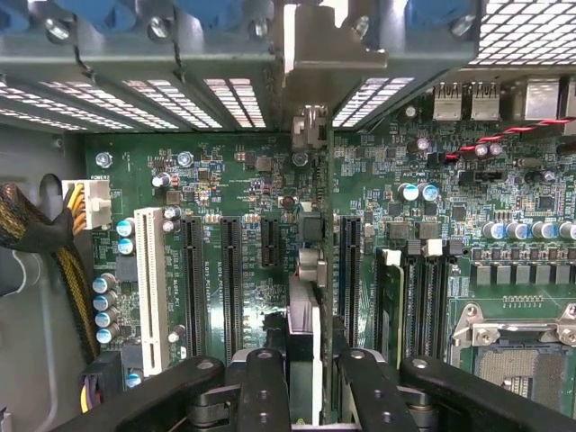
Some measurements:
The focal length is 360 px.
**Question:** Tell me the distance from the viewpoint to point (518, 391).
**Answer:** 19.6 cm

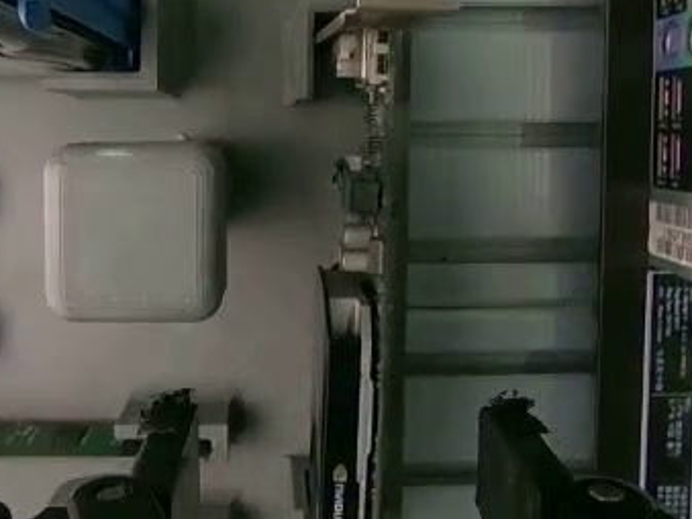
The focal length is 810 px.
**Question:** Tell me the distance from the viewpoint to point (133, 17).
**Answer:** 22.1 cm

